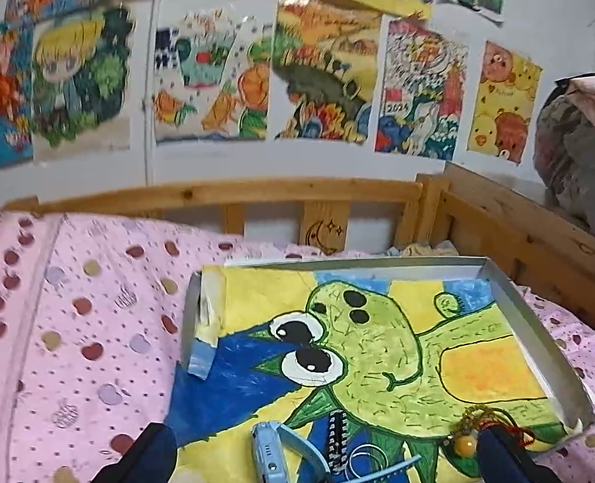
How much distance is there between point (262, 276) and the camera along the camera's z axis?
0.362 meters

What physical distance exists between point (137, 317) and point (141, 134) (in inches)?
23.84

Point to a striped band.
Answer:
(336, 436)

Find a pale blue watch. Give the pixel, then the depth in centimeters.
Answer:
[271, 463], 19.1 centimeters

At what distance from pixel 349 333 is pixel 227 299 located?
12.2 centimetres

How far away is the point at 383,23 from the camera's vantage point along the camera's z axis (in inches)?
30.94

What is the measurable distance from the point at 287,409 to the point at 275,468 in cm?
7.8

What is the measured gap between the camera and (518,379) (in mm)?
292

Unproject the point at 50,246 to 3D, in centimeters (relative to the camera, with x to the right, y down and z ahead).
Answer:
(-25.0, -1.1, 30.6)

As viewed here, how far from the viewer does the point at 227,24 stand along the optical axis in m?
0.712

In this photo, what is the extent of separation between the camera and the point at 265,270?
0.365 meters

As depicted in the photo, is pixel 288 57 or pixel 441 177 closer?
pixel 288 57

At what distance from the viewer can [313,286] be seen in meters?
0.373

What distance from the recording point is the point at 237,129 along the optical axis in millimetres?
820

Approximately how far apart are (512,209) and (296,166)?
0.520m

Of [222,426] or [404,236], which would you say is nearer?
[222,426]

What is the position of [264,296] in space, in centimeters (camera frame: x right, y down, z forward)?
(-3.4, 5.4, 35.7)

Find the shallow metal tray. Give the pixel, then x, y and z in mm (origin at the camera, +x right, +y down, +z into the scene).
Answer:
[538,326], at (259, 79, 320)

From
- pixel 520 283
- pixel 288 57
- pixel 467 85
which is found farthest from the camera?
pixel 467 85

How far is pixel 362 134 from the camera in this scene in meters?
0.900

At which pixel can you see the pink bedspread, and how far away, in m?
(57,360), 0.236 m
